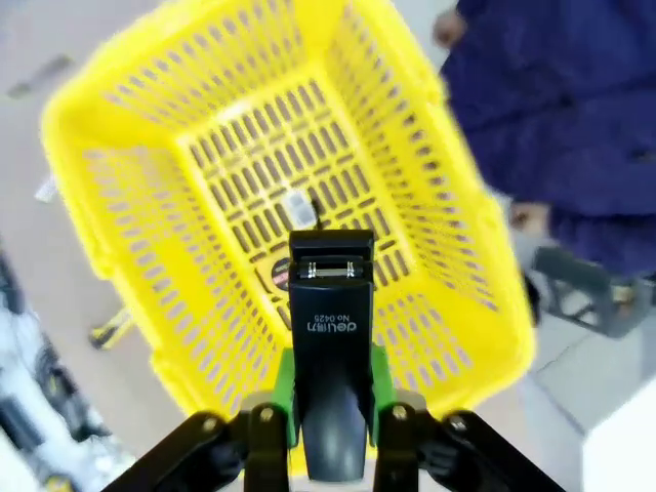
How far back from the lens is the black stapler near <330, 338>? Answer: 11.7 cm
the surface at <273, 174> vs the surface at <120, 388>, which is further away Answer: the surface at <120, 388>
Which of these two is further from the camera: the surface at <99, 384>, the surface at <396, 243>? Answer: the surface at <99, 384>
